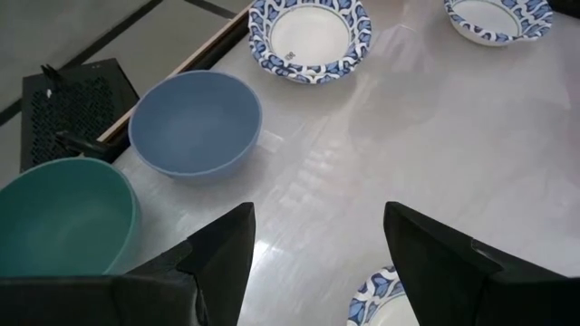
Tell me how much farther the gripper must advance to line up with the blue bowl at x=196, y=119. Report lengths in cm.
30.7 centimeters
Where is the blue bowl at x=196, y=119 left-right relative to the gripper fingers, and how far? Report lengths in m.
0.145 meters left
